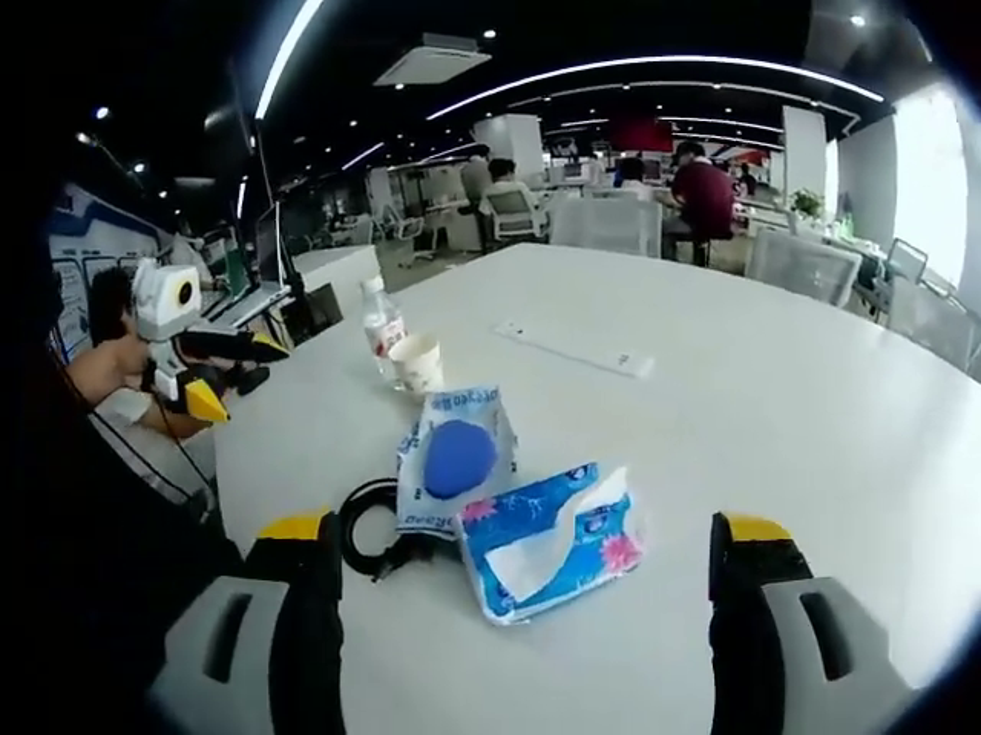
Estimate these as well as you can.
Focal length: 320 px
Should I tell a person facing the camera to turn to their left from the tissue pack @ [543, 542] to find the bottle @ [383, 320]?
no

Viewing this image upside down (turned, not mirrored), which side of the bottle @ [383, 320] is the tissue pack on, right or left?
left

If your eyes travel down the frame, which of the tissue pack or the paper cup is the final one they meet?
the tissue pack

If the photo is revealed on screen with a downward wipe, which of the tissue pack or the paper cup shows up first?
the paper cup

